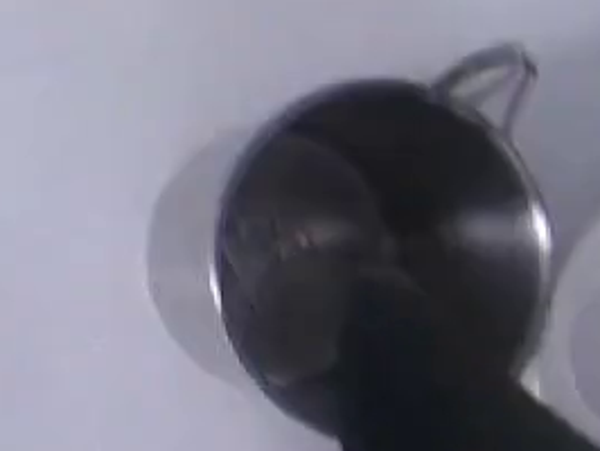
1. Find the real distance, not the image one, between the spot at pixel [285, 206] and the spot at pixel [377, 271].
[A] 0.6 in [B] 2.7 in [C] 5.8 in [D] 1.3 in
[D]
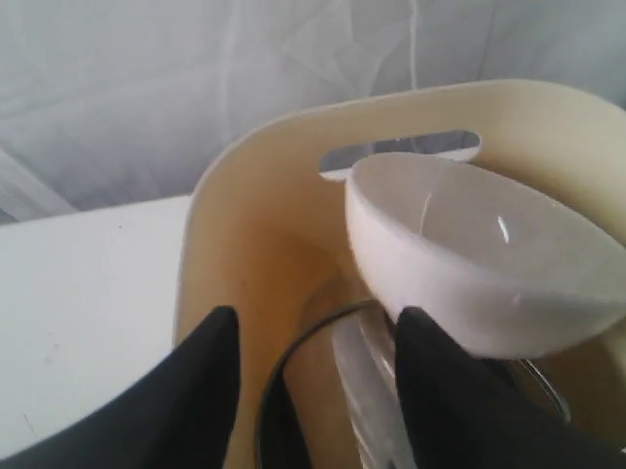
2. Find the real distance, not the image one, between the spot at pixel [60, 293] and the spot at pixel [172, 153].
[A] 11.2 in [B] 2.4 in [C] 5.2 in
[C]
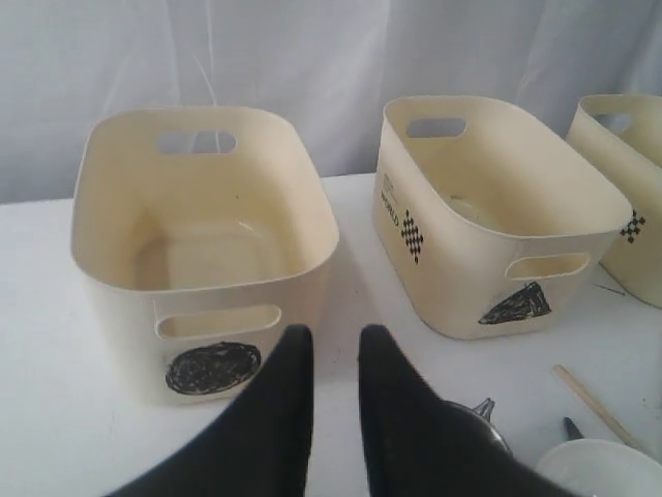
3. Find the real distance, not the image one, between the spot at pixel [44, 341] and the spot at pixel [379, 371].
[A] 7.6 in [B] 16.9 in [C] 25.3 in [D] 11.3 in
[B]
